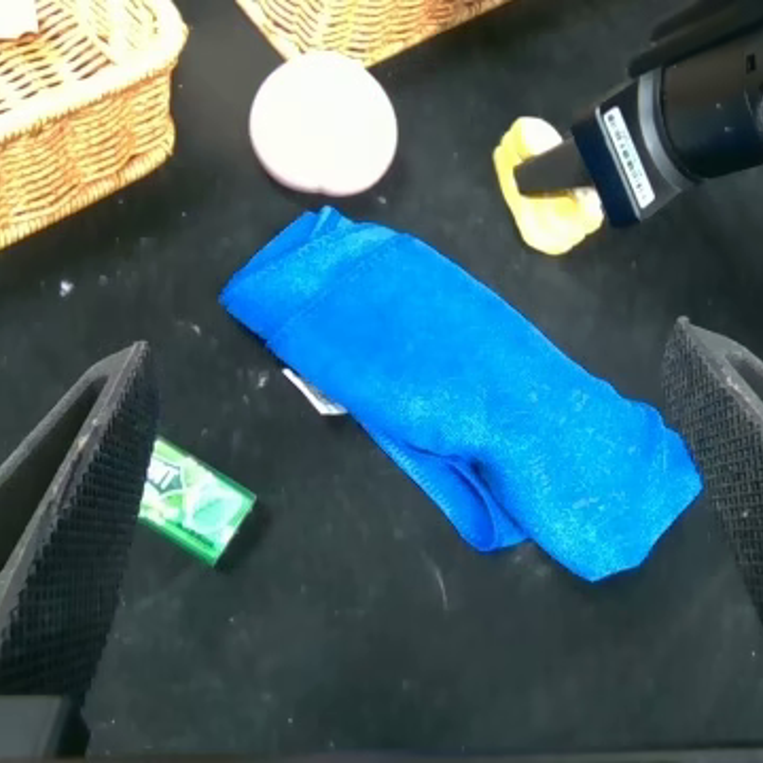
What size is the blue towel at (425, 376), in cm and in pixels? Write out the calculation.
Physical size ≈ 19.8 cm
Opposite edges: (258, 254), (653, 543)
Size in pixels = sqrt((653 - 258)^2 + (543 - 254)^2) = 489 px
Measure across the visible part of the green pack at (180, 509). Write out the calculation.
Physical size ≈ 2.8 cm
Opposite edges: (165, 533), (208, 468)
Size in pixels = sqrt((208 - 165)^2 + (533 - 468)^2) = 78 px
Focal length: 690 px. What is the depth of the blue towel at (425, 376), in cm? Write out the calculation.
Distance = focal length * physical size / size in pixels = 690 * 19.8 / 489 = 27.9 cm
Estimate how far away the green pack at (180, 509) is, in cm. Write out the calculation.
Distance = focal length * physical size / size in pixels = 690 * 2.8 / 78 = 24.8 cm
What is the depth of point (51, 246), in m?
0.296
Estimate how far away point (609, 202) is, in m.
0.284
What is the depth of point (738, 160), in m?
0.259
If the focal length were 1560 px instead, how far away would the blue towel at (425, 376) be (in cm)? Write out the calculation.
Distance = focal length * physical size / size in pixels = 1560 * 19.8 / 489 = 63.2 cm
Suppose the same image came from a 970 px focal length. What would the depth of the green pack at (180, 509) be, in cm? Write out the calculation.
Distance = focal length * physical size / size in pixels = 970 * 2.8 / 78 = 34.8 cm
